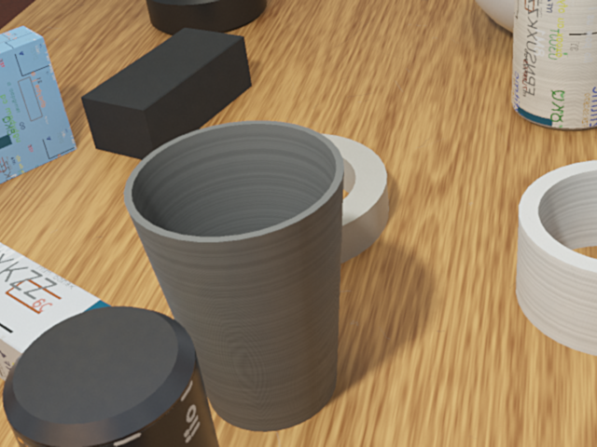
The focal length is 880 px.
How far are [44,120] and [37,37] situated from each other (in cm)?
5.6

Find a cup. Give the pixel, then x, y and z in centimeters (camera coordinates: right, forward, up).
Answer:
[252, 280], at (-1.7, 32.4, -2.1)

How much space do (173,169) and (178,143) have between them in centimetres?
1.1

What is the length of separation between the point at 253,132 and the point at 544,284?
0.149 metres

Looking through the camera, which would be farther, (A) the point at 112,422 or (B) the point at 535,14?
(B) the point at 535,14

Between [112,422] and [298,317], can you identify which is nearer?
[112,422]

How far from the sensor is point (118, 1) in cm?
84.5

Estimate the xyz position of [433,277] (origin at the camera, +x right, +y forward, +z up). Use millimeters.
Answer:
(70, 459, -28)

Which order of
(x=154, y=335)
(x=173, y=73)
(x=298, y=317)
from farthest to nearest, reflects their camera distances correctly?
(x=173, y=73), (x=298, y=317), (x=154, y=335)

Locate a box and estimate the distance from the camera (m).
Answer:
(167,92), 0.579 m

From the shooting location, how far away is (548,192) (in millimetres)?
430

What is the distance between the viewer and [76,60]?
2.435ft

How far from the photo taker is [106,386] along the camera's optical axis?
0.758 ft

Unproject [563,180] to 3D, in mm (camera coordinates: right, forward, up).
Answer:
(131, 435, 21)

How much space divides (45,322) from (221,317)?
11.0cm

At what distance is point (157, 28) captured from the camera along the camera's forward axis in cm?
76.6

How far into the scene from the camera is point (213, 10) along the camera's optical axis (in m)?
0.735

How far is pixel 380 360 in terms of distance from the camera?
1.360 ft

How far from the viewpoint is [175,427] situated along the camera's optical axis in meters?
0.232
